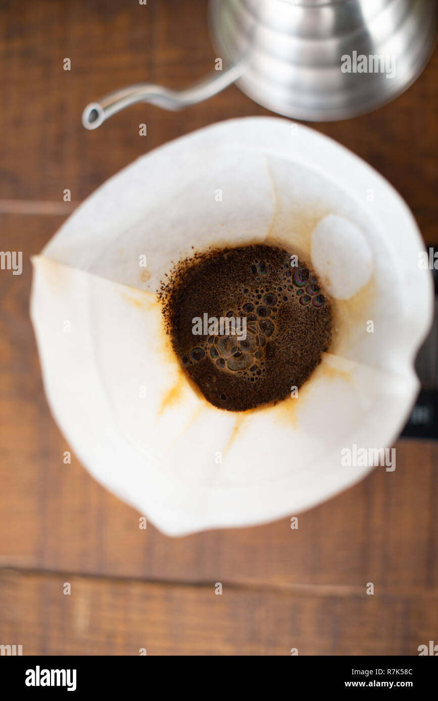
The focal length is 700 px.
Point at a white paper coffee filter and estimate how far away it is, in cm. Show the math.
Location: (141, 361)
Edge pixels: (118, 493), (343, 149)
Size in pixels = √((343 − 118)² + (493 − 149)²) = 411 px
Real size ≈ 13.3 cm
Depth = focal length × real size / size in pixels = 700 × 13.3 / 411 = 22.7 cm
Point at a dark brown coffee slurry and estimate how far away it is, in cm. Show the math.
Location: (266, 314)
Edge pixels: (182, 264), (306, 377)
Size in pixels = √((306 − 182)² + (377 − 264)²) = 168 px
Real size ≈ 6.2 cm
Depth = focal length × real size / size in pixels = 700 × 6.2 / 168 = 25.8 cm
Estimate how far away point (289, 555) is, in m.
0.27
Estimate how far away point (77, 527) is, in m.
0.28
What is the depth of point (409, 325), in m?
0.21
